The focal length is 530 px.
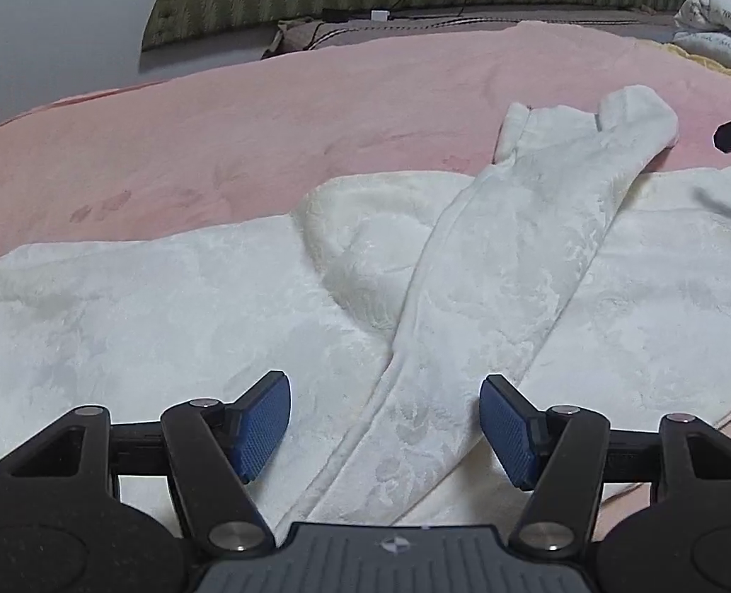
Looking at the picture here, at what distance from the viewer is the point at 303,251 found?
0.242 m

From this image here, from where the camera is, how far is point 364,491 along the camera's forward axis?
13.2cm

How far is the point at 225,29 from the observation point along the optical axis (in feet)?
4.332

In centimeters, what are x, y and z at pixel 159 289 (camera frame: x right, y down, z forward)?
(-9.0, -0.2, 21.6)

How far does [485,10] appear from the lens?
5.063 ft

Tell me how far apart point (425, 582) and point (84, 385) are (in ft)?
0.540

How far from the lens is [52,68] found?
3.946ft

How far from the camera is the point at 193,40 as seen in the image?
1.327 meters

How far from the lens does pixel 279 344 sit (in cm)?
18.8

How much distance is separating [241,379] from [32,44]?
1519 mm

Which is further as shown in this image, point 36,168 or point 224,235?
point 36,168

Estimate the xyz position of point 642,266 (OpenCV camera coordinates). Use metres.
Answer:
(0.124, -0.012, 0.212)

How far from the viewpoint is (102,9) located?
1178mm

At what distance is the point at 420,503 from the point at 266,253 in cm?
14.3

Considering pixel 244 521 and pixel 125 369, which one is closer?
pixel 244 521

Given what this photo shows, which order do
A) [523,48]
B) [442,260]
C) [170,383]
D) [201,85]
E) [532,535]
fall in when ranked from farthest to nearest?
[523,48]
[201,85]
[442,260]
[170,383]
[532,535]

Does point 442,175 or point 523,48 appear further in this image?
point 523,48

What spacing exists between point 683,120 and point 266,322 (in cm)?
44.0

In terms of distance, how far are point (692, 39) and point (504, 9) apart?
0.835 metres

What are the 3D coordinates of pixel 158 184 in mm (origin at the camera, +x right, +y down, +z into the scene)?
(-157, -82, 367)

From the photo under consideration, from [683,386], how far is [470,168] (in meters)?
0.233

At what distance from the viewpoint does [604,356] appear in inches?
6.72

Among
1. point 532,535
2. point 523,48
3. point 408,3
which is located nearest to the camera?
point 532,535
